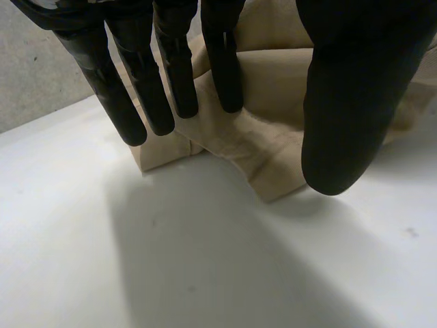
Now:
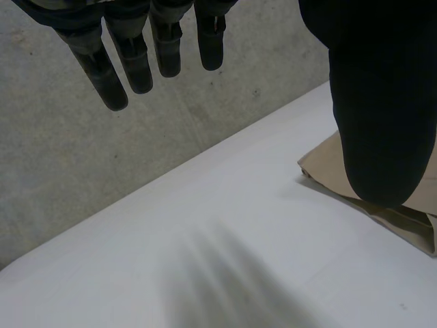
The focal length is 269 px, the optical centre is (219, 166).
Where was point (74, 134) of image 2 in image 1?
out of view
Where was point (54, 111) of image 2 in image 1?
out of view
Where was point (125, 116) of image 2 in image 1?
out of view
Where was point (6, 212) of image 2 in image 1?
out of view
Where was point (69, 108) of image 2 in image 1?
out of view
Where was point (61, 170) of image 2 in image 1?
out of view
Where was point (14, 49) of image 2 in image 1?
out of view
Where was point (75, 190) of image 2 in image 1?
out of view
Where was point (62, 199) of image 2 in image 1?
out of view
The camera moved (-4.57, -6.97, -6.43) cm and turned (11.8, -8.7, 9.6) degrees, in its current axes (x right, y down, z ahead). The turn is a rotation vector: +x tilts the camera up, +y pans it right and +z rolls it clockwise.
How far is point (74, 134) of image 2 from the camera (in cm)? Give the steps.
In image 1: out of view, so can't triangulate
Depth by eye ≈ 59.7 cm
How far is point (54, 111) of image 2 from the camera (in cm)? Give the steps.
In image 1: out of view, so can't triangulate
Depth by eye ≈ 57.9 cm
